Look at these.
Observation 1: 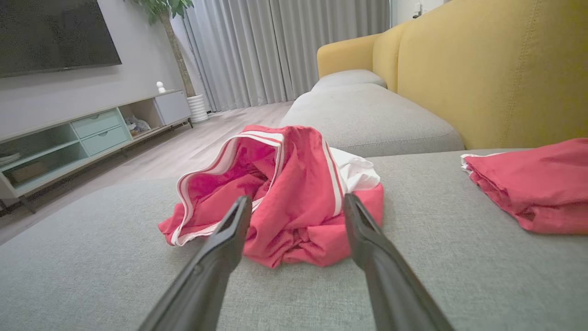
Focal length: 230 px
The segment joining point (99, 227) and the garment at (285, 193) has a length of 0.33 m.
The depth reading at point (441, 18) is 0.75 m.
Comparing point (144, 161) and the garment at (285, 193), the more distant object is point (144, 161).
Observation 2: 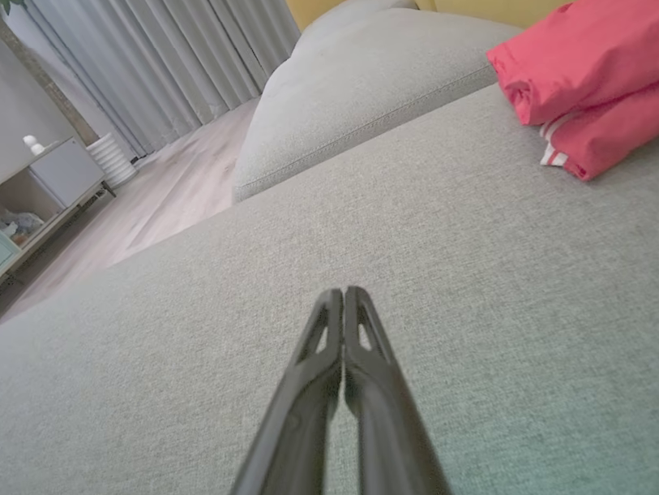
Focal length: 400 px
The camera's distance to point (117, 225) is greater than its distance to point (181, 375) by 2.06 m.
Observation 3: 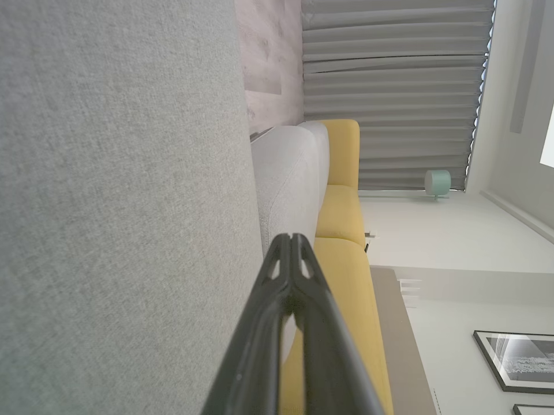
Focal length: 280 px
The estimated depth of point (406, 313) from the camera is 1.51 m.
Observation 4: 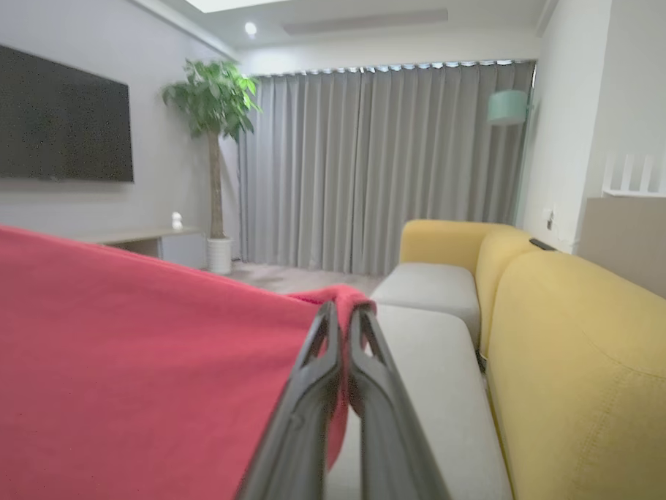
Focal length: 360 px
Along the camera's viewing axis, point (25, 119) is 2.11 m out.
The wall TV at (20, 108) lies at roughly 2.08 m from the camera.
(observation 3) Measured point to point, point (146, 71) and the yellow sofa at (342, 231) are 1.76 m apart.
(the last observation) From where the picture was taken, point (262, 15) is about 3.36 m away.
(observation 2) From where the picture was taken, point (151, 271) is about 0.38 m away.
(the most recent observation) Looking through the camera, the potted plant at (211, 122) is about 3.47 m away.
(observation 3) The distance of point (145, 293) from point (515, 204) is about 3.76 m.
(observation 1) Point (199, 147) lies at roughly 2.12 m from the camera.
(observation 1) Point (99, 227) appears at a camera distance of 0.34 m.
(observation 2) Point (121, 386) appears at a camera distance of 0.25 m.
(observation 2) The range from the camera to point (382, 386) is 0.07 m.
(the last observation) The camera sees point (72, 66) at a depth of 2.36 m.
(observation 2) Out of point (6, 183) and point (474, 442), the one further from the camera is point (6, 183).
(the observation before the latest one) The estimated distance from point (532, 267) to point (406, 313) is 1.14 m.
